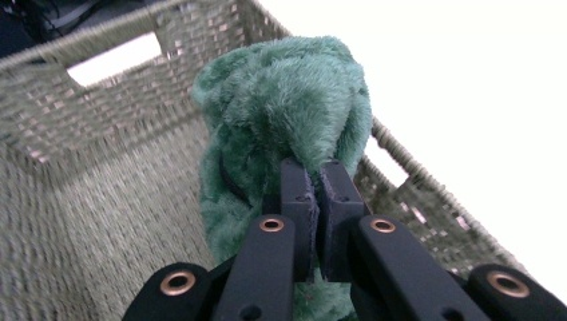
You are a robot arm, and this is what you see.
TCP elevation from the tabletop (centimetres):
17.5
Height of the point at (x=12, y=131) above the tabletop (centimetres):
5.8
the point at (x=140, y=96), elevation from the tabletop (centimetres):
3.5
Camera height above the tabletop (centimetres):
28.0
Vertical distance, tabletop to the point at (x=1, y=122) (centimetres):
7.1
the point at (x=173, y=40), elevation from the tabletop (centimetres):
8.1
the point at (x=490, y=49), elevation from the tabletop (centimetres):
0.0
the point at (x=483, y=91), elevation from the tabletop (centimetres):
0.0
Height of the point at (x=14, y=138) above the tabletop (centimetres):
5.1
